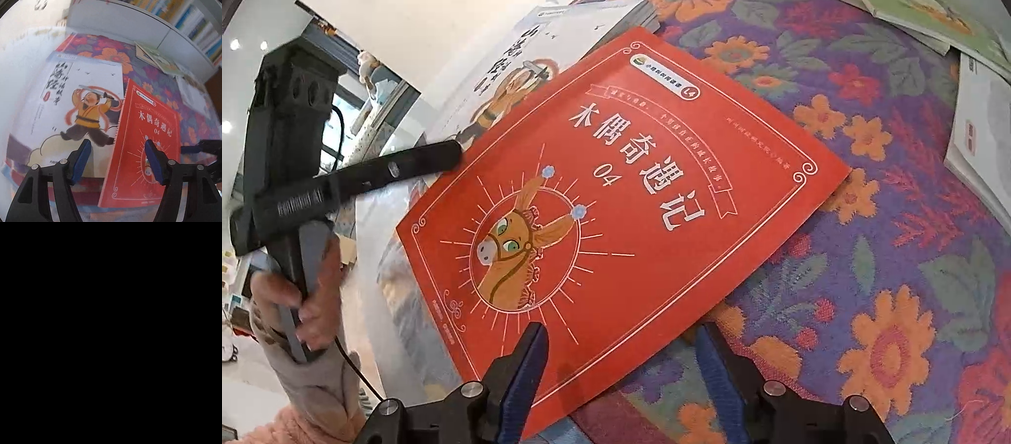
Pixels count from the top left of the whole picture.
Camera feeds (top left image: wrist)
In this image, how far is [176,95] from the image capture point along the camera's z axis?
28.8 cm

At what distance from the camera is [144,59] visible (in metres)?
0.32

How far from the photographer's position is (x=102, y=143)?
0.13 metres

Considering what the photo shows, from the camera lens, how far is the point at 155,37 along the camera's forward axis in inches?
16.10

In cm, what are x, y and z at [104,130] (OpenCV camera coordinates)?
(-0.8, 2.5, 13.7)

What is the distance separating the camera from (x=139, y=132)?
0.15 meters

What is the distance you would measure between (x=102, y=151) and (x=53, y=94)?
0.11 meters

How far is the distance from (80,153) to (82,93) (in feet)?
0.31

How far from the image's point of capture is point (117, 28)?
1.289ft

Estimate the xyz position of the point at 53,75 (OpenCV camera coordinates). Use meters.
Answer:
(-0.102, -0.062, 0.158)

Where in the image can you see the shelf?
(169, 25)

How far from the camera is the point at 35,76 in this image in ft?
0.48

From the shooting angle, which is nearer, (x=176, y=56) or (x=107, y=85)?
(x=107, y=85)

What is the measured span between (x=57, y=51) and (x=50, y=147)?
25.7 centimetres

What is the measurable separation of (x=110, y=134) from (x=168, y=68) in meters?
0.35

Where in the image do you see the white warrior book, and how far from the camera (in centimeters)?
(70, 106), 14.0 centimeters

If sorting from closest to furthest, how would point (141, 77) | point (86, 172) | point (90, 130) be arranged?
point (86, 172)
point (90, 130)
point (141, 77)

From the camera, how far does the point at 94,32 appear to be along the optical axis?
382mm

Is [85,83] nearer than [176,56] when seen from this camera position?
Yes
